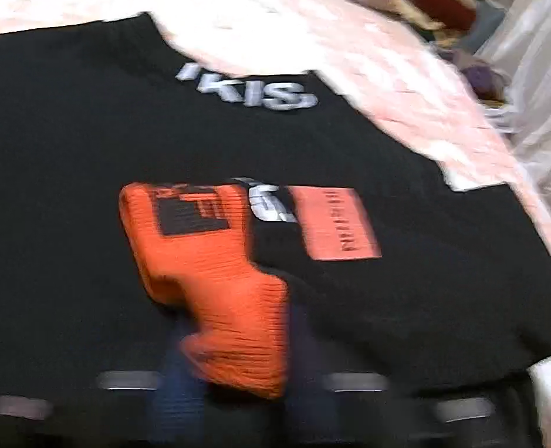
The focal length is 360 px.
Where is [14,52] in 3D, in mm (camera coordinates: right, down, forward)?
(-127, -87, 130)

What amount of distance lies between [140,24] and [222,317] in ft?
0.587

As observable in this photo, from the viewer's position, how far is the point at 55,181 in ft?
0.367

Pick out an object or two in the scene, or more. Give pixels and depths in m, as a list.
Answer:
- orange cuff [218, 287]: 0.108 m

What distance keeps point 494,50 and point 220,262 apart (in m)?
2.010

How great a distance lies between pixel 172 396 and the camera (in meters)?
0.072

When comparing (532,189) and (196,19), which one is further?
(532,189)

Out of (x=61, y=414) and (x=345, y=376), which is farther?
(x=345, y=376)

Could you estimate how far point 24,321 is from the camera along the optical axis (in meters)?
0.085

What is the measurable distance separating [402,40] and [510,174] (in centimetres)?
32.8

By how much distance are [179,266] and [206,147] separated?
2.82 inches

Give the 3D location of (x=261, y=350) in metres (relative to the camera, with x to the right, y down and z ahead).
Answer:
(-0.003, 0.034, 0.095)

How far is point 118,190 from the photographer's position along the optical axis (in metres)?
0.128

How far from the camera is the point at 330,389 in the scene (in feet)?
0.245

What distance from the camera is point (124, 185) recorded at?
13.0cm

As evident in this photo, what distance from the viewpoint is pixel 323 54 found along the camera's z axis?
341mm

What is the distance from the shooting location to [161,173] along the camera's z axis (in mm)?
143

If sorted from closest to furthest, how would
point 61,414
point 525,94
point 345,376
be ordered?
point 61,414 → point 345,376 → point 525,94
